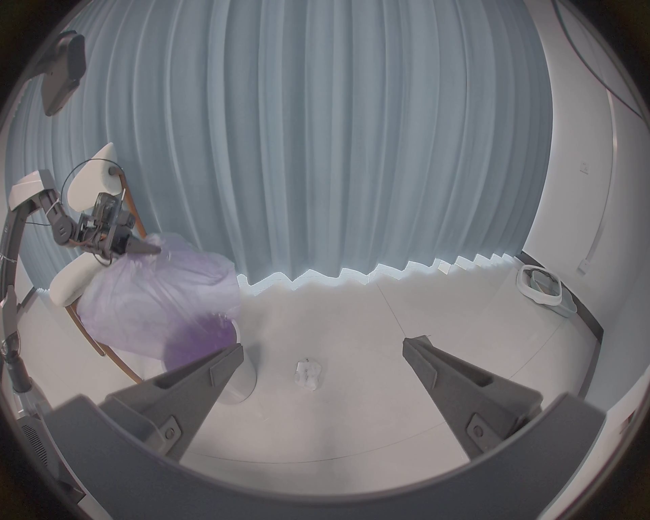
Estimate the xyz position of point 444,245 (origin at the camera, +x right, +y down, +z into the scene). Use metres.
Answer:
(0.703, -0.090, 0.903)

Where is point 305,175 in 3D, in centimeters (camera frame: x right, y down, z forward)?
(-7.8, -36.2, 69.4)

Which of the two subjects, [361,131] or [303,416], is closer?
[303,416]

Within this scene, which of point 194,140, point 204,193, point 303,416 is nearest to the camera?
point 303,416

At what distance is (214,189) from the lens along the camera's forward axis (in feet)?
2.14

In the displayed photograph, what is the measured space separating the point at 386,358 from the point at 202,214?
0.94 metres

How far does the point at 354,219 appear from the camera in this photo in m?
0.79

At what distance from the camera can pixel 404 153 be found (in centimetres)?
64.2

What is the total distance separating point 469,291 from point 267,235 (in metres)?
1.14

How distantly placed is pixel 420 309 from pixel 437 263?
1.355 ft

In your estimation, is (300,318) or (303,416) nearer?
(303,416)

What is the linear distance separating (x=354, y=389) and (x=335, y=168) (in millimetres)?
780

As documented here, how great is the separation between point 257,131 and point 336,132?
1.026 ft

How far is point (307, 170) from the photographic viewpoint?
684mm

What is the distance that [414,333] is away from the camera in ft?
2.09

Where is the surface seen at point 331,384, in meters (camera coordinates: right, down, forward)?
(0.024, 0.397, 0.496)

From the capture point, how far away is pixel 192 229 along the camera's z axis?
2.108 ft

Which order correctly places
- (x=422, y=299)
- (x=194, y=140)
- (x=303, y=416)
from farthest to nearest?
(x=422, y=299)
(x=194, y=140)
(x=303, y=416)

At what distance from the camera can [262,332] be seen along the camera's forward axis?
66.4cm

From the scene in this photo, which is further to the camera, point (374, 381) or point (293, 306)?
point (293, 306)

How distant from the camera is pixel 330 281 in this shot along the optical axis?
93.2 cm

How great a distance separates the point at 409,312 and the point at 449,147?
786 mm

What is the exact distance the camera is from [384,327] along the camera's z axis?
0.68 m
